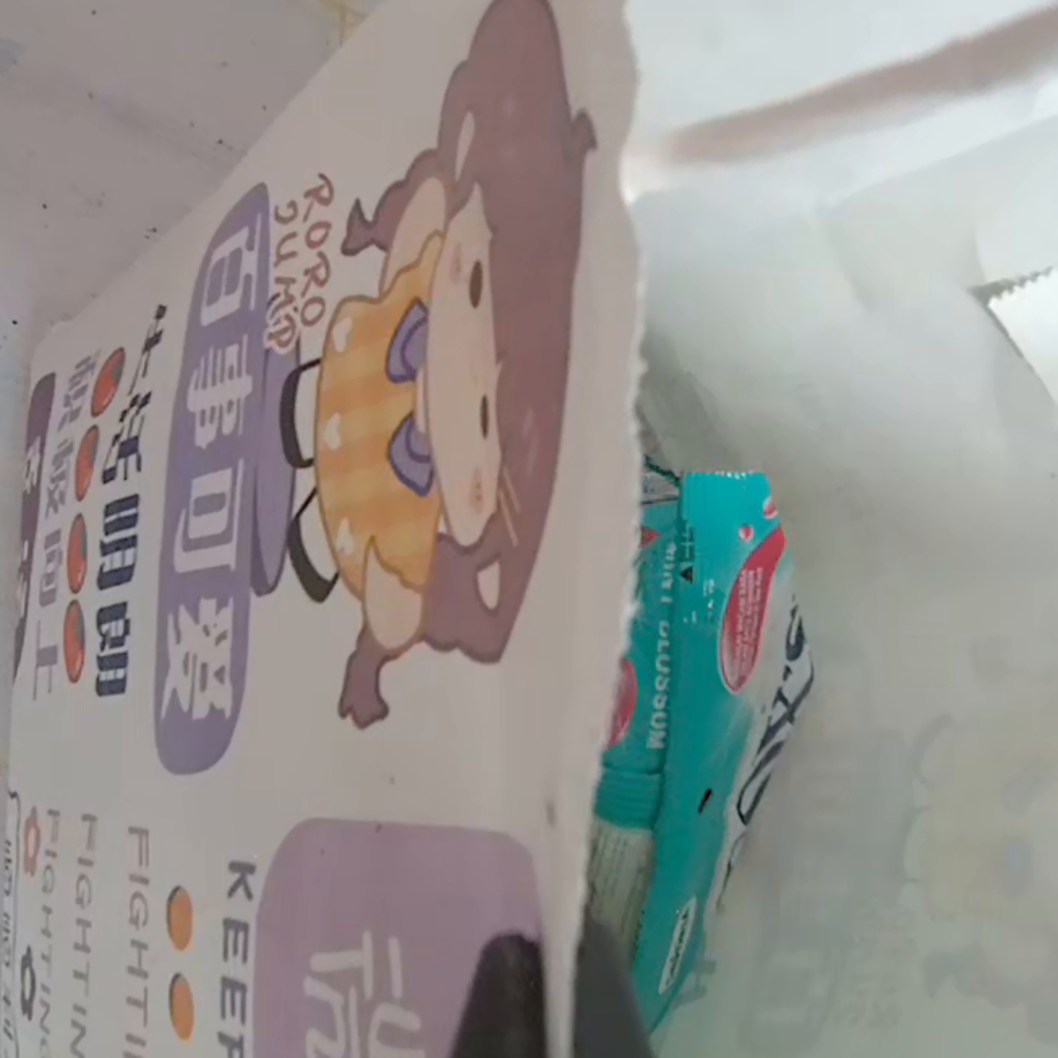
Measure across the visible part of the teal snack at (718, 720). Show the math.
Actual size ≈ 10.9 cm
Endpoints: (694, 968), (743, 473)
Size in the image = √((743 - 694)² + (968 - 473)²) = 497 px
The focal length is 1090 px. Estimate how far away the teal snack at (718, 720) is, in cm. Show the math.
Depth = focal length × actual size / size in the image = 1090 × 10.9 / 497 = 23.9 cm
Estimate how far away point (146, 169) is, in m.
0.347
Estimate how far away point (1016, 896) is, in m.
0.238
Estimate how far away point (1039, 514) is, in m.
0.244
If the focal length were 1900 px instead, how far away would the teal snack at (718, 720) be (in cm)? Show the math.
Depth = focal length × actual size / size in the image = 1900 × 10.9 / 497 = 41.7 cm
